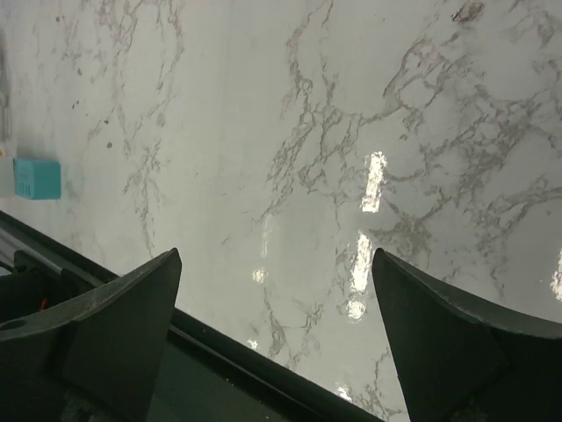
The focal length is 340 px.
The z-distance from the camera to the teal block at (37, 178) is 421 mm.
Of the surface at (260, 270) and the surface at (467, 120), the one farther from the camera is the surface at (260, 270).
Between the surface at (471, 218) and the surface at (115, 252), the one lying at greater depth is the surface at (115, 252).
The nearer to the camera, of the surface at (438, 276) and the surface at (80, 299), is the surface at (80, 299).
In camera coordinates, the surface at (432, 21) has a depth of 172 mm.
